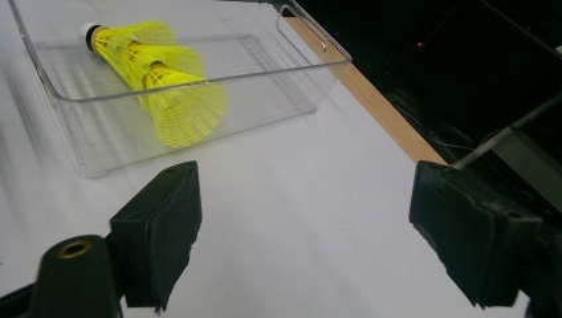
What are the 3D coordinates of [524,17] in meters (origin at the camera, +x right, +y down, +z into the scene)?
(0.978, -0.566, 1.151)

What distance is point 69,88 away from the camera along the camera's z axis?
0.803 ft

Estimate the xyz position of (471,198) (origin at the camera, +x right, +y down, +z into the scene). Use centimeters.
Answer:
(4.6, 0.9, 6.9)

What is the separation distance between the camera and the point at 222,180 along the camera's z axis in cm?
24.8

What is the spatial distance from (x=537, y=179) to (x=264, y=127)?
158.6 centimetres

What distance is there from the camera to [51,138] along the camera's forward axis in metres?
0.214

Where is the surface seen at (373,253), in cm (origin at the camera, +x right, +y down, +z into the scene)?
(8.4, 8.6, 26.1)

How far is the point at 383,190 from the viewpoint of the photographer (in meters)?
0.316

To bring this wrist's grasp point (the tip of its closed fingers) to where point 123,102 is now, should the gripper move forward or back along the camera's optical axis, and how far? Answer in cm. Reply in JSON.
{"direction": "forward", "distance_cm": 6.9}

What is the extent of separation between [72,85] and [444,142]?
1892 mm

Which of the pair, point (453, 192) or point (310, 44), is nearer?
point (453, 192)

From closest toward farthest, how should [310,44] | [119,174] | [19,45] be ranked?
[119,174], [19,45], [310,44]

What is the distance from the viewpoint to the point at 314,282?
224 mm

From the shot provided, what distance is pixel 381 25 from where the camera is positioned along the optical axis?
1604mm

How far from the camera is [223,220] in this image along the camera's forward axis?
0.227m

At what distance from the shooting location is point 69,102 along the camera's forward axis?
0.160m

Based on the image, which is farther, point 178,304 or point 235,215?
point 235,215

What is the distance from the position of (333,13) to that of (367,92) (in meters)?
1.269

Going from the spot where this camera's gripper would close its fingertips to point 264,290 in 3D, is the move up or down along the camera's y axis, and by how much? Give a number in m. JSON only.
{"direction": "down", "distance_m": 0.088}

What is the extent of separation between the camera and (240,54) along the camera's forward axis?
0.368 meters

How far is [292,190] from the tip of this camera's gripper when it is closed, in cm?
15.9

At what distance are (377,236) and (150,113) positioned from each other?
22.4 centimetres

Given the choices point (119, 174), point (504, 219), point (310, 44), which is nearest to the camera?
point (504, 219)

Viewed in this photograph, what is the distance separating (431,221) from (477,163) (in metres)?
1.786

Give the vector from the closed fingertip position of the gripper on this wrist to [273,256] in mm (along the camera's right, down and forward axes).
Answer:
(-14, 70, 112)

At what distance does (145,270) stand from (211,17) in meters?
0.400

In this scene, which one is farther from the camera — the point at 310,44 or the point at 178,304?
the point at 310,44
